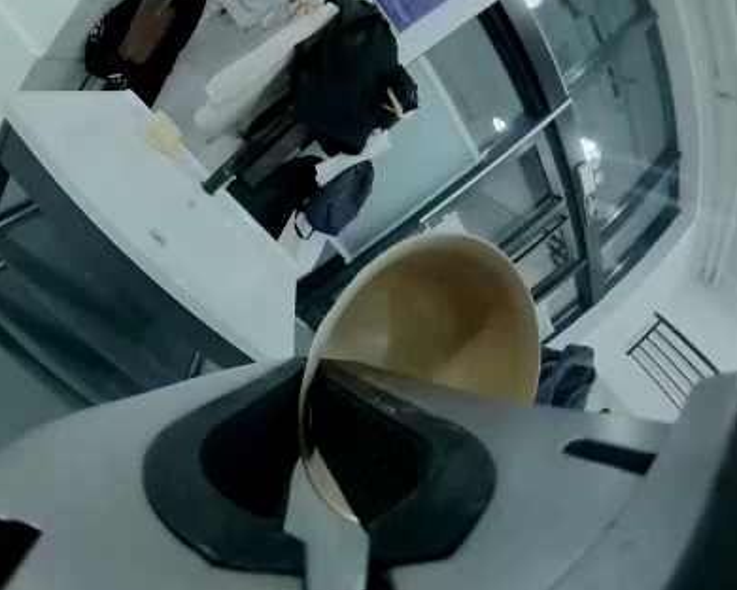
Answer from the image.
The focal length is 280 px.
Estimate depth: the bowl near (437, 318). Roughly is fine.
I'd say 15 centimeters.

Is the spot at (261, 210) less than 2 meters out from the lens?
yes

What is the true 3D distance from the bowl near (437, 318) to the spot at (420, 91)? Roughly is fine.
I get 182 centimeters.

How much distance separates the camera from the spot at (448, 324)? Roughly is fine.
Its depth is about 16 centimeters.

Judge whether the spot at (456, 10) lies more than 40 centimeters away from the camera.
yes

